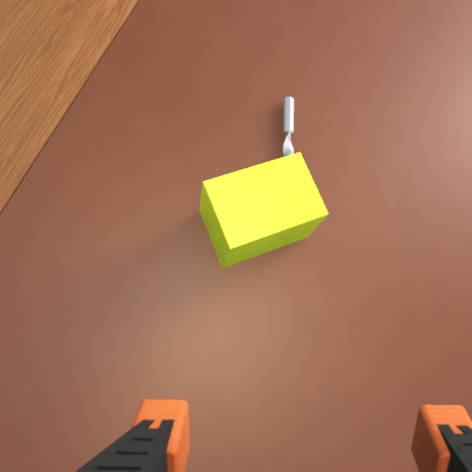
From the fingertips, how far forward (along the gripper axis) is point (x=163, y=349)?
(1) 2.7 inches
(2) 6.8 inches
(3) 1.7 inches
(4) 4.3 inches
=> (2)
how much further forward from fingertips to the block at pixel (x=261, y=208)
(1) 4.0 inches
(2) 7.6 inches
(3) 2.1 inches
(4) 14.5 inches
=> (2)
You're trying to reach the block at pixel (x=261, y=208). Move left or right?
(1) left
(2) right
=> (1)
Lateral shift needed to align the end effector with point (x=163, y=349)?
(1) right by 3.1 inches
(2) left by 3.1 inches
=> (2)
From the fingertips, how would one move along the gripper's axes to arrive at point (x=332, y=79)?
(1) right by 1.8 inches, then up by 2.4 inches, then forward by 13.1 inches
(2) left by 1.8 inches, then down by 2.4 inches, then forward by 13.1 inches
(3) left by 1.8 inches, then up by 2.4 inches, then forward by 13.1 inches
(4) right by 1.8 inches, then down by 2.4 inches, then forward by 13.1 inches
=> (1)
